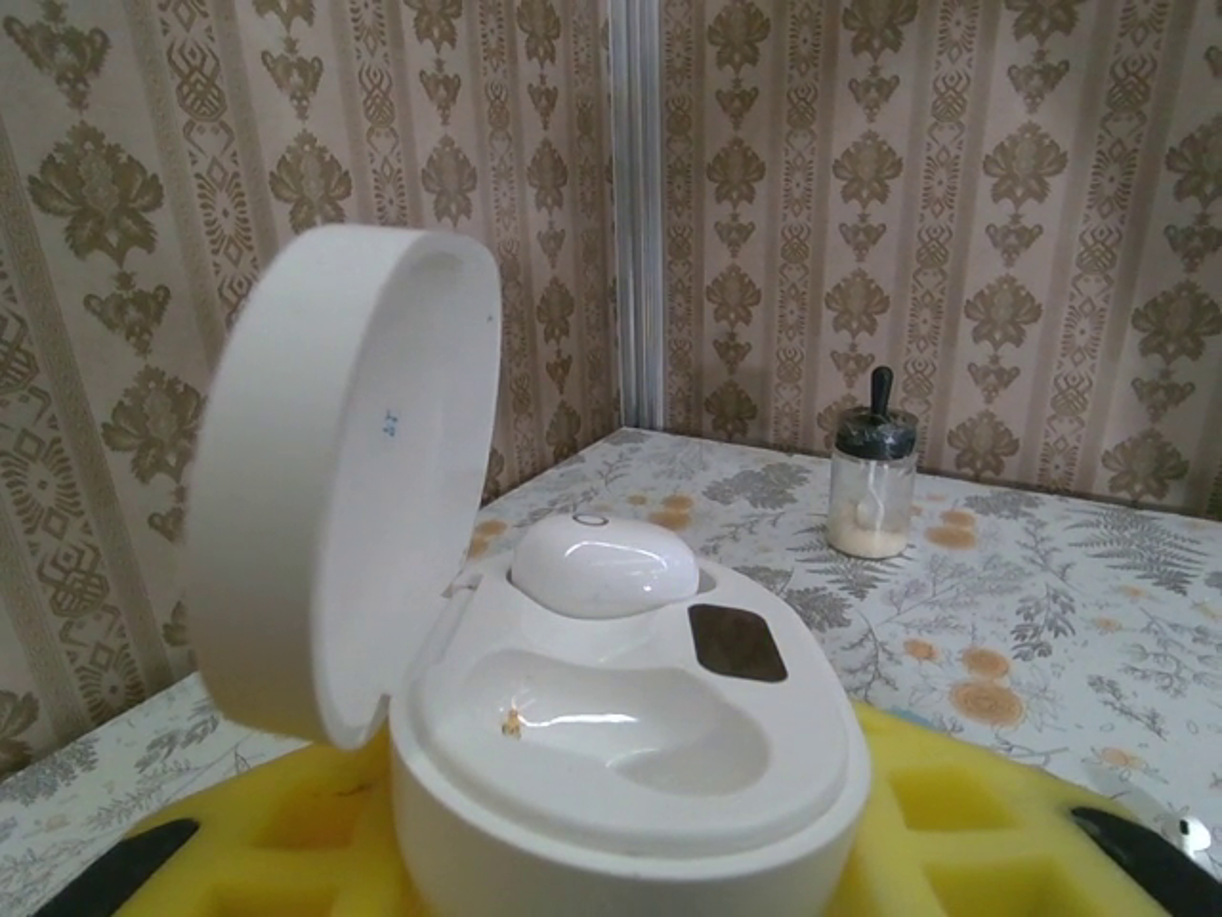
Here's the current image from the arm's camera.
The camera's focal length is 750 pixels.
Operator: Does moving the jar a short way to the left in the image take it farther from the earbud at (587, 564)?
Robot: no
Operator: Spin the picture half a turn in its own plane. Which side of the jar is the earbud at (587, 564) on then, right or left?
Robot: right
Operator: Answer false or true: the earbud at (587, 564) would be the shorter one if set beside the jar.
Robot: true
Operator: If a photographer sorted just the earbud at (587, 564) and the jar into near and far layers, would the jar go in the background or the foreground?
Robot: the background
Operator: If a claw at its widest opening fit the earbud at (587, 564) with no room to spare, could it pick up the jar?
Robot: no
